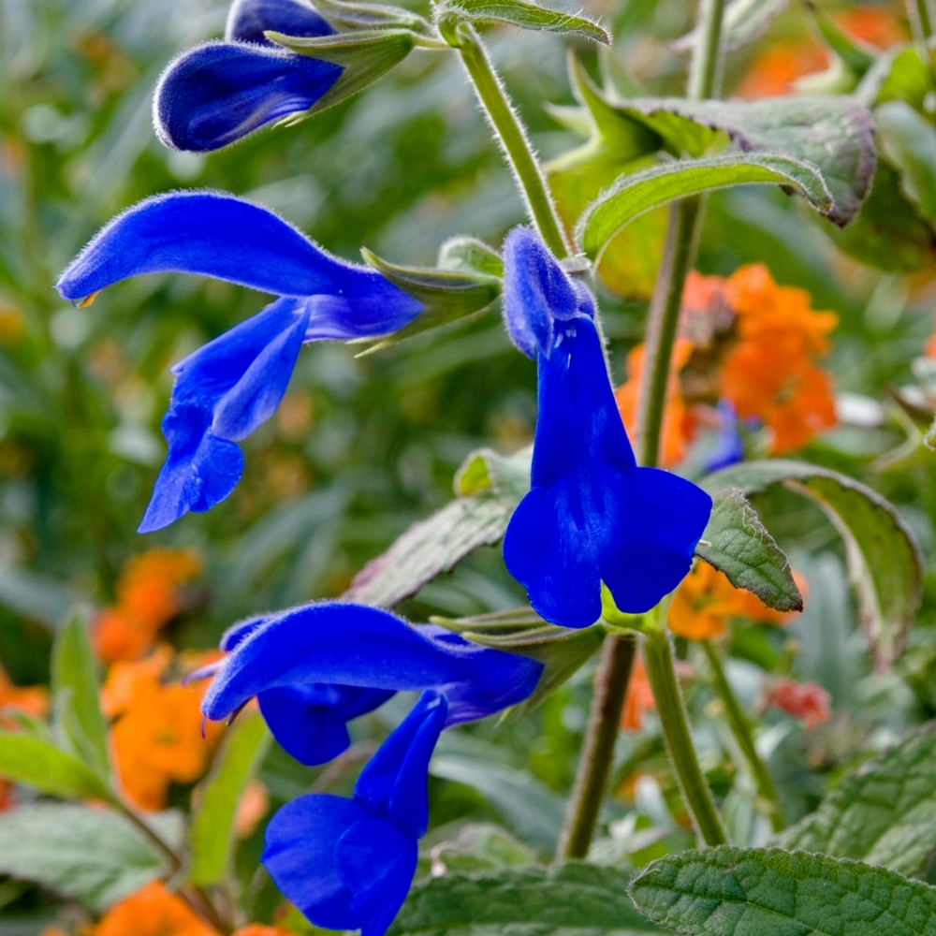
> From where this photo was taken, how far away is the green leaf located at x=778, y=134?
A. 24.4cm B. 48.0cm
A
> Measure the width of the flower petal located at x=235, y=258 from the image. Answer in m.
0.010m
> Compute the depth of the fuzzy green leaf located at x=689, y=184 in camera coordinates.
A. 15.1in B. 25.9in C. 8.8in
C
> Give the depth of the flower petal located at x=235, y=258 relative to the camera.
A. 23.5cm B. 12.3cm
A
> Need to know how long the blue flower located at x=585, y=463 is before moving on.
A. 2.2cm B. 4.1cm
B
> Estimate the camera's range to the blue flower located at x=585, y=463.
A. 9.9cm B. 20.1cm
B
